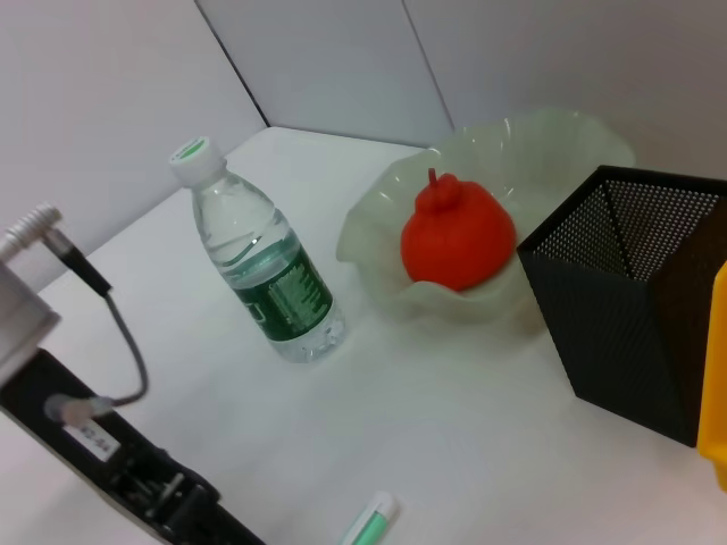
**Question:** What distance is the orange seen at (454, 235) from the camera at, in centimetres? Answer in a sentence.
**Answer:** The distance from the camera to the orange seen at (454, 235) is 48 cm.

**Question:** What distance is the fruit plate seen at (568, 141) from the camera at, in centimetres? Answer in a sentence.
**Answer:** The distance from the camera to the fruit plate seen at (568, 141) is 51 cm.

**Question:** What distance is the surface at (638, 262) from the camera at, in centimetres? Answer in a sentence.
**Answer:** The distance from the camera to the surface at (638, 262) is 38 cm.

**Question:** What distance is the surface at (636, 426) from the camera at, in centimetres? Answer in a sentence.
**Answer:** The distance from the camera to the surface at (636, 426) is 36 cm.

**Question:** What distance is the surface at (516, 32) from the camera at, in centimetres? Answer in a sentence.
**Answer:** The distance from the camera to the surface at (516, 32) is 52 cm.

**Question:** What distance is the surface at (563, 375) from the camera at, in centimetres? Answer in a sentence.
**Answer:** The distance from the camera to the surface at (563, 375) is 40 cm.

